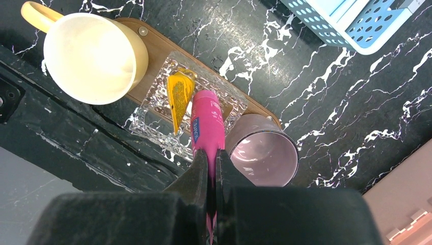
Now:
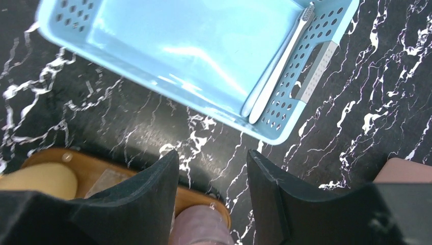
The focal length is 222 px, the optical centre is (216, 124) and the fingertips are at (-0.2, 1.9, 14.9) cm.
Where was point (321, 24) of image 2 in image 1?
out of view
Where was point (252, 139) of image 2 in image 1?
[322, 62]
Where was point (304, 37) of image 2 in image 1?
out of view
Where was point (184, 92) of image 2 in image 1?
out of view
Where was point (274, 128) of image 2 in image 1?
[363, 40]
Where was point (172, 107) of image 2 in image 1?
[253, 6]
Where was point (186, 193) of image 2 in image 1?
[247, 99]
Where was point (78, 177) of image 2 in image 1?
[149, 55]
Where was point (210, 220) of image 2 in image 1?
[266, 124]
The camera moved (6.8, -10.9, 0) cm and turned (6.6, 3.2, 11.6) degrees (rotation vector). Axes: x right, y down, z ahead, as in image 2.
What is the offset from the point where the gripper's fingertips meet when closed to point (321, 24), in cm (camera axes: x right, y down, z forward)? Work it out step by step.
In image 1: out of view, so can't triangulate
Depth ≈ 29.5 cm
Right of the camera ≈ 14.2 cm
Down from the camera ≈ -13.5 cm
From the fingertips = (right, down, depth) − fingertips = (14.2, -13.5, 29.5) − (-0.2, 1.9, 14.9) = (14.4, -15.4, 14.6) cm
Would closing now pinch that exact spot? no
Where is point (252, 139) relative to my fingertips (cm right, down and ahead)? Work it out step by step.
In image 1: (322, 62)
Lens distortion: small
With the camera's turn undone = (322, 62) rotated by (-6.6, -3.2, -11.6) degrees = (293, 72)
Disparity in y = 72 − 139 = -67 px
Pixels from centre = 72 − 124 = -52 px
Depth = (focal length × move down − pixels from centre × move ahead) / disparity = (222 × (-10.9) − (-52) × 0) / (-67) = (-2419.8 − 0) / (-67) = -2419.8 / (-67) = 36.1 cm
Right of the camera ≈ 6.0 cm
Down from the camera ≈ 2.3 cm
From the fingertips = (right, down, depth) − fingertips = (6.0, 2.3, 36.1) − (-0.2, 1.9, 14.9) = (6.2, 0.4, 21.2) cm
Would closing now pinch that exact spot? no
